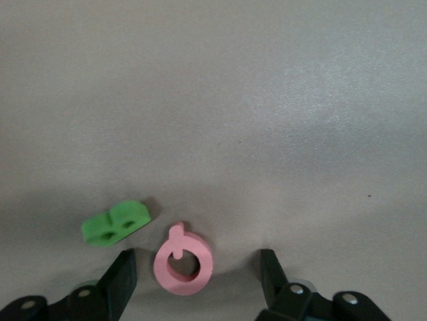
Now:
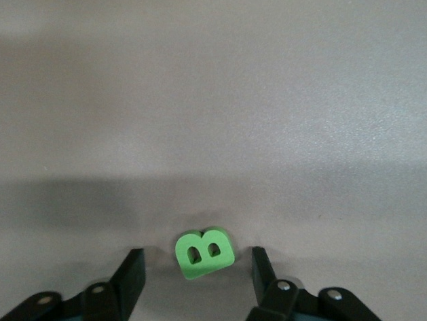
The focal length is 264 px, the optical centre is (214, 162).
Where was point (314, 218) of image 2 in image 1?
[216, 148]
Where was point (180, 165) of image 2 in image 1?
[73, 125]
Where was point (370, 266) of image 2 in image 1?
[280, 183]
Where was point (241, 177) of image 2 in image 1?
[135, 123]
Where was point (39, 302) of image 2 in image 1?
on the gripper
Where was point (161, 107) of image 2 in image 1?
[40, 70]
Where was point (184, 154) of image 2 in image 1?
[75, 113]
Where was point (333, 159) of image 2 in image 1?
[222, 85]
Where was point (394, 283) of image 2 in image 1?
[305, 193]
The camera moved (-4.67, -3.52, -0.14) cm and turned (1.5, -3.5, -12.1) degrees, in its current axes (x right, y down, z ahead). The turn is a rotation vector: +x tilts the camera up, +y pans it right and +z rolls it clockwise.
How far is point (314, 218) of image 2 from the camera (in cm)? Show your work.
In image 1: (216, 148)
Lens distortion: small
Without the rotation = (216, 148) rotated by (-1.5, 3.5, 12.1) degrees = (234, 157)
Parallax in x = 234 - 314 = -80 px
Pixels from centre = 234 - 214 = 20 px
Depth = (focal length · move right - pixels from centre · move ahead) / parallax = (264 · (-4.67) - 20 · (-0.14)) / (-80) = (-1232.88 - (-2.8)) / (-80) = -1230.08 / (-80) = 15.4 cm
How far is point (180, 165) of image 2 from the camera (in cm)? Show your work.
In image 1: (73, 125)
Lens distortion: small
Without the rotation = (73, 125) rotated by (-1.5, 3.5, 12.1) degrees = (103, 107)
Parallax in x = 103 - 180 = -77 px
Pixels from centre = 103 - 214 = -111 px
Depth = (focal length · move right - pixels from centre · move ahead) / parallax = (264 · (-4.67) - (-111) · (-0.14)) / (-77) = (-1232.88 - 15.54) / (-77) = -1248.42 / (-77) = 16.2 cm
